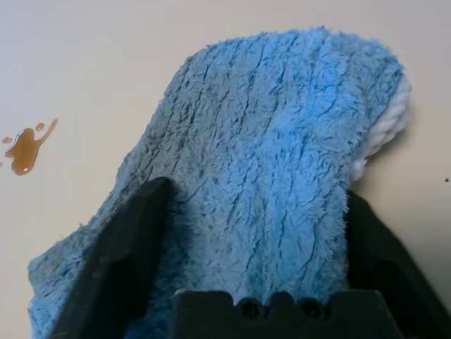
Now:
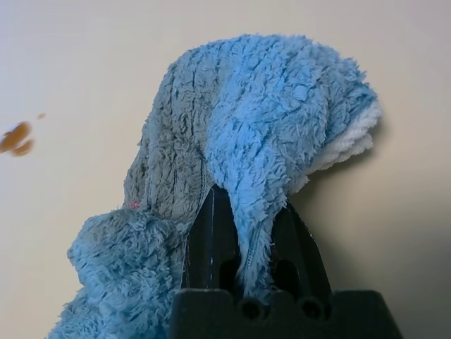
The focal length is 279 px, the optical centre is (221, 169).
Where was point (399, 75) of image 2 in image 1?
[254, 17]
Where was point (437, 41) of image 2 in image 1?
out of view
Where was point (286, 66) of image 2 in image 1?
moved
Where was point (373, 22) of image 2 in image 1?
out of view
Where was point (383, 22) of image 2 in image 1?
out of view
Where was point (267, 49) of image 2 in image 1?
moved
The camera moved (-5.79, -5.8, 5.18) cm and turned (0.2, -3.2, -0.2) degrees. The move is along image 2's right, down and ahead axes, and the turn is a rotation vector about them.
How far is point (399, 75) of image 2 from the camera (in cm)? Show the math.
In image 1: (254, 17)
Lens distortion: small
Corrected for the turn = (254, 17) rotated by (-0.2, 3.2, 0.2) degrees = (270, 17)
Shift in x = 270 - 399 = -129 px
Pixels from centre = 270 - 221 = 49 px
Depth = (focal length * move right - pixels from centre * move ahead) / shift = (279 * (-5.79) - 49 * 5.18) / (-129) = (-1615.41 - 253.82) / (-129) = -1869.23 / (-129) = 14.5 cm
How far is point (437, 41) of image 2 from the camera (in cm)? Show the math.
In image 1: out of view, so can't triangulate
Depth by eye ≈ 14.5 cm
